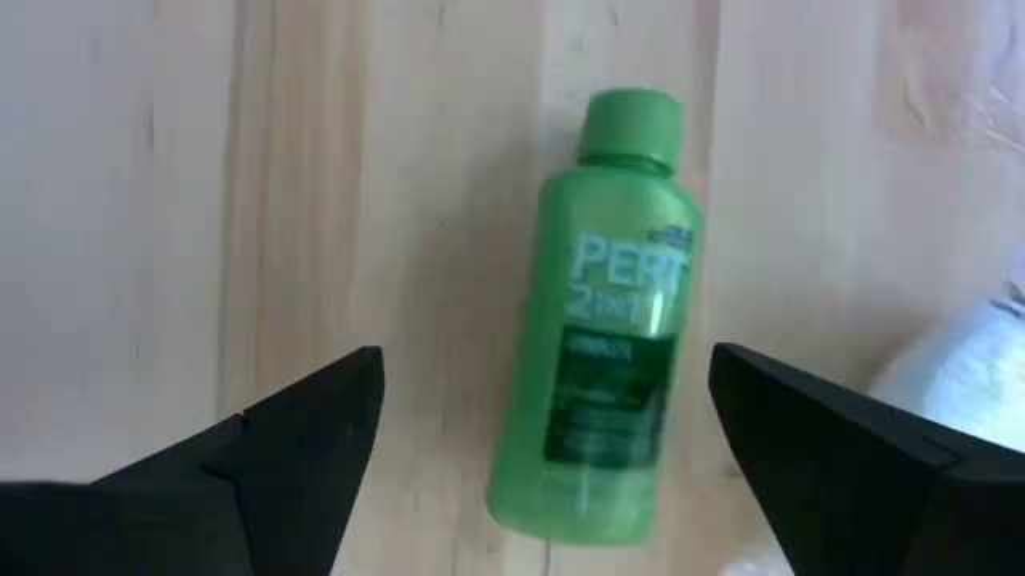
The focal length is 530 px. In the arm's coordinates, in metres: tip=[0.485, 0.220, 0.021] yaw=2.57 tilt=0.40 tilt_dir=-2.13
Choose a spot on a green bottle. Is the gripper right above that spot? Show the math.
Green bottle: pixel (606, 314)
Spot straight below the gripper: (561, 376)
Error right in the picture ≈ 0.009 m
Error up in the picture ≈ 0.013 m
Picture right, in the arm's axes = (cos(yaw), sin(yaw)) = (cos(2.57), sin(2.57)) = (-0.841, 0.541)
Picture up, in the arm's axes = (-sin(yaw), cos(yaw)) = (-0.541, -0.841)
Move = error right × picture right + error up × picture up = 0.009 × (-0.841, 0.541) + 0.013 × (-0.541, -0.841) = (-0.015, -0.006) m
Goal = tip + move = (0.485, 0.220) + (-0.015, -0.006) = (0.470, 0.214) m
Distance to move = √((-0.015)² + (-0.006)²) = 0.016 m
Lined up (within 0.02 m)? 0.016 < 0.02, so yes
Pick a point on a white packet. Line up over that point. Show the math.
White packet: pixel (961, 360)
Spot straight below the gripper: (561, 376)
Error right in the picture ≈ 0.082 m
Error up in the picture ≈ 0.003 m
Picture right, in the arm's axes = (cos(yaw), sin(yaw)) = (cos(2.57), sin(2.57)) = (-0.841, 0.541)
Picture up, in the arm's axes = (-sin(yaw), cos(yaw)) = (-0.541, -0.841)
Move = error right × picture right + error up × picture up = 0.082 × (-0.841, 0.541) + 0.003 × (-0.541, -0.841) = (-0.071, 0.042) m
Goal = tip + move = (0.485, 0.220) + (-0.071, 0.042) = (0.414, 0.262) m
Distance to move = √((-0.071)² + 0.042²) = 0.082 m
Lined up before the move (within 0.02 m)? 0.082 ≥ 0.02, so no
